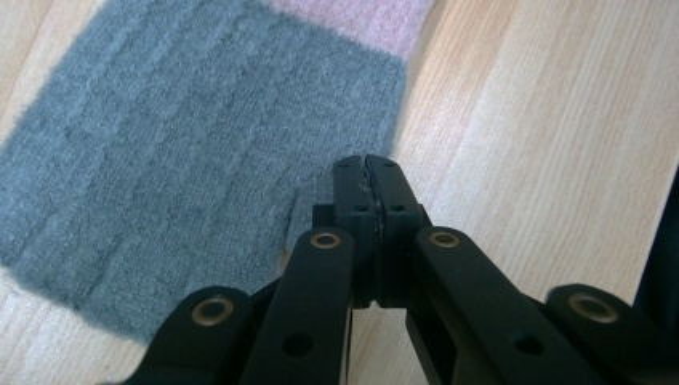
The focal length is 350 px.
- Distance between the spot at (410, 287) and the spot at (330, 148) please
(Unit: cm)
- Approx. 4.8 cm
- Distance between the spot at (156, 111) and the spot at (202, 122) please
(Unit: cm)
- Approx. 1.4 cm
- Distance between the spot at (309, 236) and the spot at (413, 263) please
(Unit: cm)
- Approx. 2.4 cm
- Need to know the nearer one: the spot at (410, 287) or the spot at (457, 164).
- The spot at (410, 287)
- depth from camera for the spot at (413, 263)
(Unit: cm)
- Approx. 7.7 cm
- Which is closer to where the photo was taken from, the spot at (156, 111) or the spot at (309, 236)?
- The spot at (309, 236)
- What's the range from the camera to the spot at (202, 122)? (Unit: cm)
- Approx. 10.7 cm
